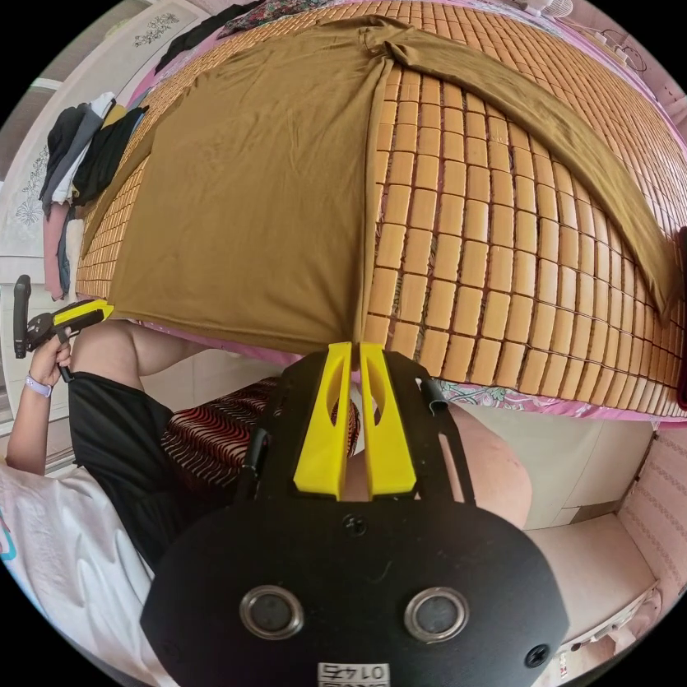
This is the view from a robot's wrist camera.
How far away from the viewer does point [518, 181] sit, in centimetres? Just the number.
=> 14.6
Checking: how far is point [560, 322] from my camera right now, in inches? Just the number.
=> 5.9
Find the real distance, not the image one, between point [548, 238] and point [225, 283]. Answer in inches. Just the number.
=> 12.9
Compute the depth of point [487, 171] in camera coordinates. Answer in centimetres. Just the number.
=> 15.4
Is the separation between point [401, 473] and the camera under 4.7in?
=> yes
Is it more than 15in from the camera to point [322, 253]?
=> no
